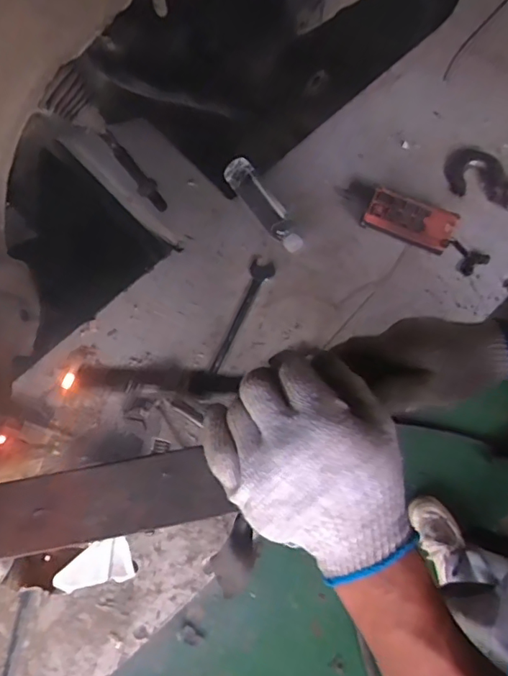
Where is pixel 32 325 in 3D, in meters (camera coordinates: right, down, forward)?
(-0.258, -0.014, 0.592)

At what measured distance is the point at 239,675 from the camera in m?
1.261

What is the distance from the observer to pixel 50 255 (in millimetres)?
1309

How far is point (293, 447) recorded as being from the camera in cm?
29.4

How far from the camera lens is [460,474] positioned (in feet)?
4.735

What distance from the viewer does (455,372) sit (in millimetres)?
425

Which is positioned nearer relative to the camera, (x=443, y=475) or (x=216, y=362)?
(x=216, y=362)

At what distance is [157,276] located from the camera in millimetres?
1004

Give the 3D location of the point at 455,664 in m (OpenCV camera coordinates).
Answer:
(0.115, 0.188, 0.284)

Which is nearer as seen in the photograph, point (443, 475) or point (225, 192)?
point (225, 192)

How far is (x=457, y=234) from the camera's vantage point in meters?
0.985

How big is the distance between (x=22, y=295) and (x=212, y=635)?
3.563 feet

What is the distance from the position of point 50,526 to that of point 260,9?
76.3 cm

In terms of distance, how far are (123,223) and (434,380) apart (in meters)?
1.105

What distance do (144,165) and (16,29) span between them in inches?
21.47

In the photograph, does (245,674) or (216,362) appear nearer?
(216,362)

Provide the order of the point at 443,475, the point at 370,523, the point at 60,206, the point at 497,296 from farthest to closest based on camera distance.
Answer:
the point at 443,475
the point at 60,206
the point at 497,296
the point at 370,523

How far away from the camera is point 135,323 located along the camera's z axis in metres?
0.974

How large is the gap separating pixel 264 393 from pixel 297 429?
3.4cm

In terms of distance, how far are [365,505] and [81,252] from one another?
46.89 inches

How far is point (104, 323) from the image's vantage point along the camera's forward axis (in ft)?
3.199

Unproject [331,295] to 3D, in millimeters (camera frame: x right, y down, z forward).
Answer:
(146, -78, 978)

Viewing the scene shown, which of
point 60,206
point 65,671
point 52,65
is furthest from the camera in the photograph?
point 60,206
